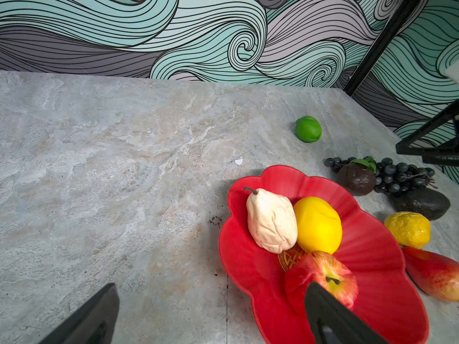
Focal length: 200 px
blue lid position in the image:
blue lid not visible
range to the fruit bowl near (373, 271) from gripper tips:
29 cm
